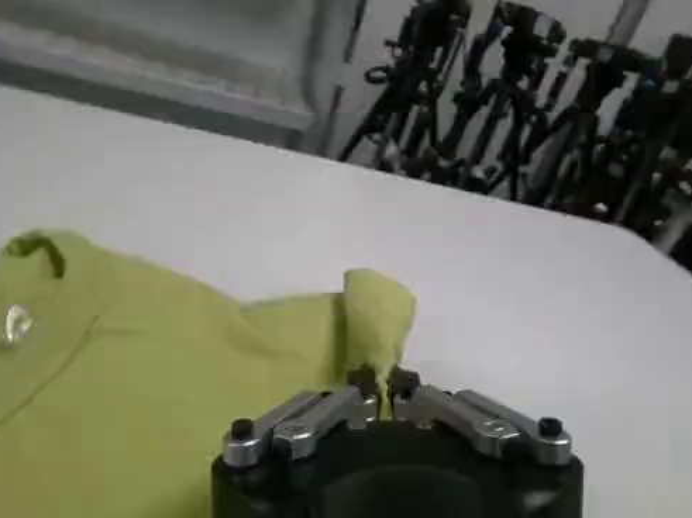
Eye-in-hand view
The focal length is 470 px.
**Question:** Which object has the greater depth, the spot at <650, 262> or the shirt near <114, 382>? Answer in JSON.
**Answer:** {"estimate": "spot at <650, 262>"}

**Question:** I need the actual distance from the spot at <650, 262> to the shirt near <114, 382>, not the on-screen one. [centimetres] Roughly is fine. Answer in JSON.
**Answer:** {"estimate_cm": 68}

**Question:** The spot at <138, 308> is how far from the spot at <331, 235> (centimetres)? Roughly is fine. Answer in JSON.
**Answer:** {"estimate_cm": 19}

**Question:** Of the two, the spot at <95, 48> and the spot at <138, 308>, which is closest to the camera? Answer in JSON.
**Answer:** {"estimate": "spot at <138, 308>"}

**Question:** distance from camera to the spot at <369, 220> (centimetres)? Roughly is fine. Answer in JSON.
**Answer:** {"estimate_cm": 48}

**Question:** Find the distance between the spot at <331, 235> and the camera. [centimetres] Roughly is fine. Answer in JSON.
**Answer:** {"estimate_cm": 43}

